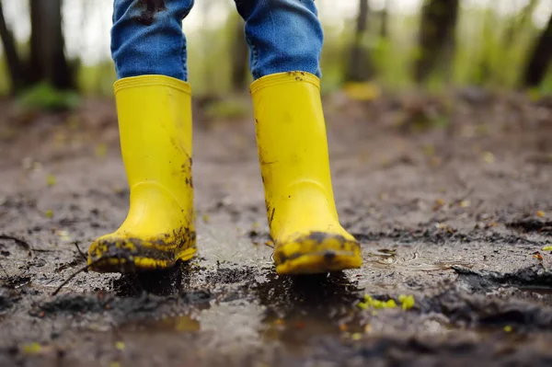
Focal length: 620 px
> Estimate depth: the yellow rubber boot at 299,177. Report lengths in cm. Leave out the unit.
70.4
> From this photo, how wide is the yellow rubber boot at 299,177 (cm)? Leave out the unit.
7.5
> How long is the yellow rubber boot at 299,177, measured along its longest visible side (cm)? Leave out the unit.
23.0
